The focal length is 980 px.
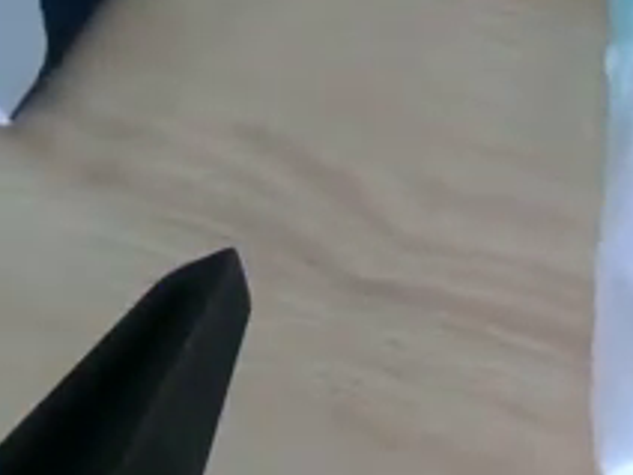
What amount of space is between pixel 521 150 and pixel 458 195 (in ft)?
0.077

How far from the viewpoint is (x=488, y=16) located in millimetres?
311

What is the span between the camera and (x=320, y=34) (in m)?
0.322

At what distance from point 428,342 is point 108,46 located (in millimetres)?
147

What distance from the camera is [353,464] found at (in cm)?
26.4

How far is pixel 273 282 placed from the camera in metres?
0.291

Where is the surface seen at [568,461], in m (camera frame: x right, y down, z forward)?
(0.067, 0.060, 0.252)

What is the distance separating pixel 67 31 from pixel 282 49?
7.1 centimetres

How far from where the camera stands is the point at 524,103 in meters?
0.296

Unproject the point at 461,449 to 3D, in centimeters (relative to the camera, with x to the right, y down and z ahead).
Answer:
(3.8, 5.7, 25.9)

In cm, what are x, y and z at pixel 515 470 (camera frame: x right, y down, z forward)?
(5.2, 6.2, 25.4)

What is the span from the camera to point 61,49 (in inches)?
13.65

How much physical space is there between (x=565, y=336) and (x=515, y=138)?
64 mm

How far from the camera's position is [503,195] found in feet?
0.937

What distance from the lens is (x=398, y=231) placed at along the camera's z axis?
28.9 centimetres

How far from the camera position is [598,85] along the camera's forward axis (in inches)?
11.52

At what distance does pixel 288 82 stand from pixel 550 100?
81 mm

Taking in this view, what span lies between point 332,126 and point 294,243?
1.55 inches
